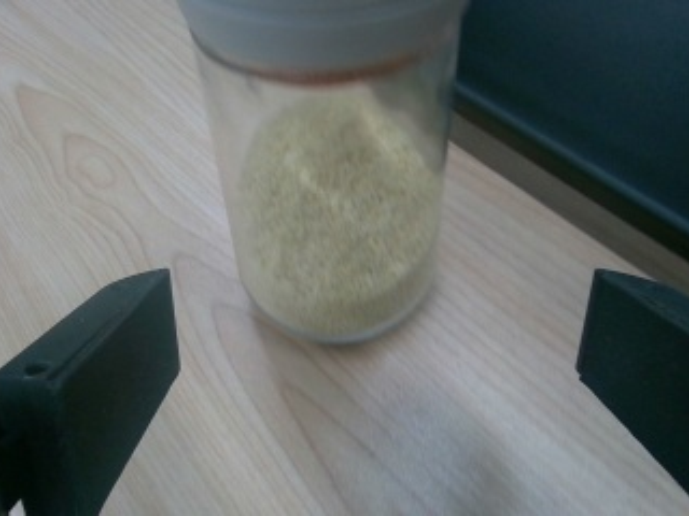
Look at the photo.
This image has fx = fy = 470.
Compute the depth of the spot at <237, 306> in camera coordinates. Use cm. 16.3 cm
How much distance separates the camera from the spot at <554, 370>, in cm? 14.8 cm
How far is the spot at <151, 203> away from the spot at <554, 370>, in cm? 16.2 cm
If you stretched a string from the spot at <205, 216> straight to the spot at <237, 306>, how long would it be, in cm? 4.4 cm
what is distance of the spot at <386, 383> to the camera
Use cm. 14.6 cm
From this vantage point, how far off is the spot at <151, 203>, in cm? 19.0 cm
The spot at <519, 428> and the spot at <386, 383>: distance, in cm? 4.1 cm
